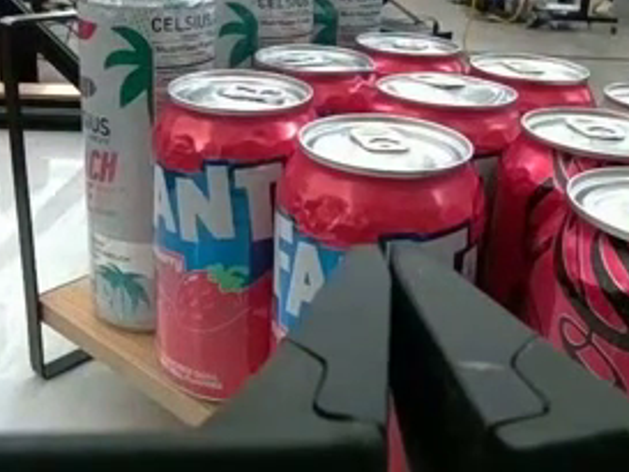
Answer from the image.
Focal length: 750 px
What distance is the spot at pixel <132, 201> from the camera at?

approx. 31.6 centimetres

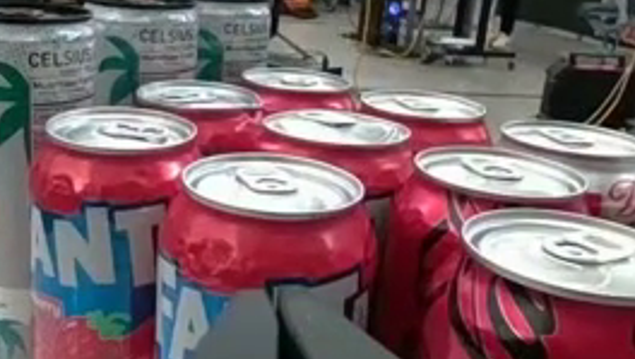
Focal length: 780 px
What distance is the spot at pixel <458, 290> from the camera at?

approx. 20.1 centimetres

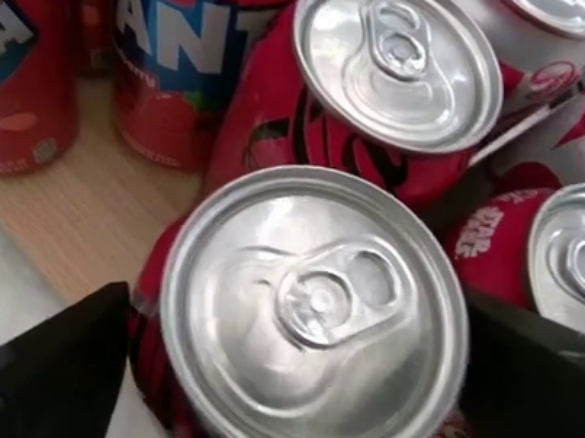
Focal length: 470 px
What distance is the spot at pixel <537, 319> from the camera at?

approx. 8.7 centimetres

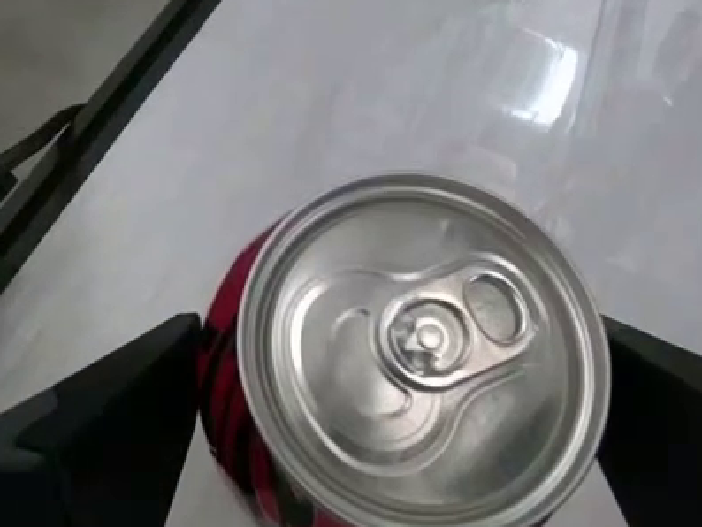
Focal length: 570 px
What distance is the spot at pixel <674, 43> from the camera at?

approx. 31.0 centimetres

